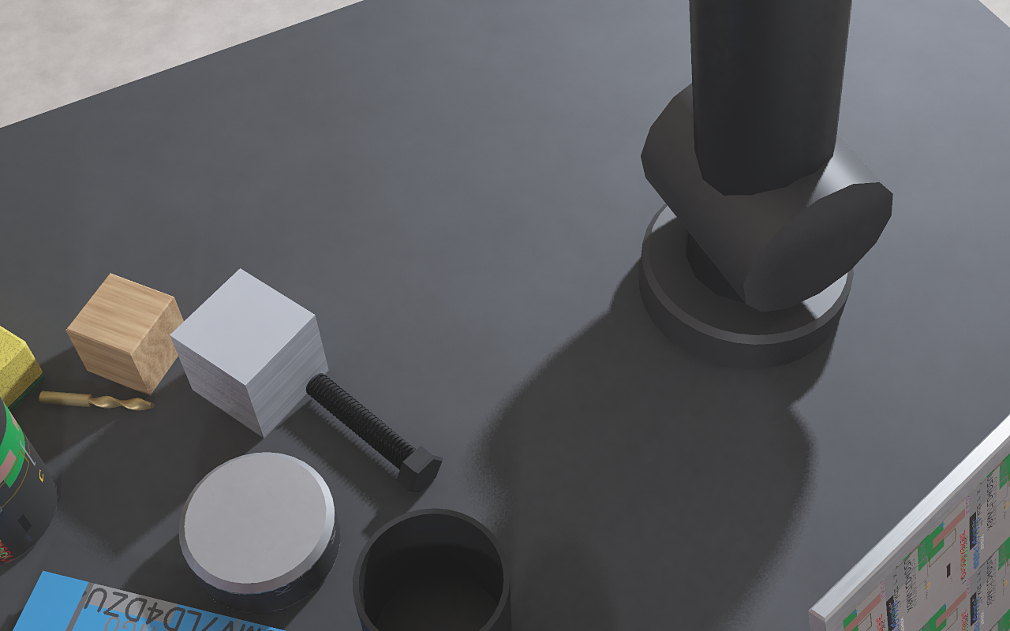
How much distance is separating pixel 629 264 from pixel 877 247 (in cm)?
16.5

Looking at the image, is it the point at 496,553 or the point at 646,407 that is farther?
the point at 646,407

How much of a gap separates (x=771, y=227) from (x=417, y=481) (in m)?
0.243

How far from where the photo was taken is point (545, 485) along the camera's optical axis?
72.7cm

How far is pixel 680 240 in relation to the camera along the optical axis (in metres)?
0.786

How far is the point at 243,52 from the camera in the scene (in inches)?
37.17

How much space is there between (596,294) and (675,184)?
0.114 metres

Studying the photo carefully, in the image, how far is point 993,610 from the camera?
55.9cm

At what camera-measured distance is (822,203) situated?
2.169ft

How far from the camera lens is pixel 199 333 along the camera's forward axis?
722mm

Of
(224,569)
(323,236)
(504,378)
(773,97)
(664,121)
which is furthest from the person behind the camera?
(323,236)

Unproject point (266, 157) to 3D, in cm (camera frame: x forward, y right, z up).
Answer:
(88.1, -16.8, 11.2)

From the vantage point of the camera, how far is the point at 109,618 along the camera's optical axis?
2.195 feet

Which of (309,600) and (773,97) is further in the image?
(309,600)

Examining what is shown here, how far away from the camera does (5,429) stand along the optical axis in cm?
64.9

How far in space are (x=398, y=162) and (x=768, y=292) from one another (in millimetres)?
296

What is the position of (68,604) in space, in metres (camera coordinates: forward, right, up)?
(0.674, -0.236, -0.156)

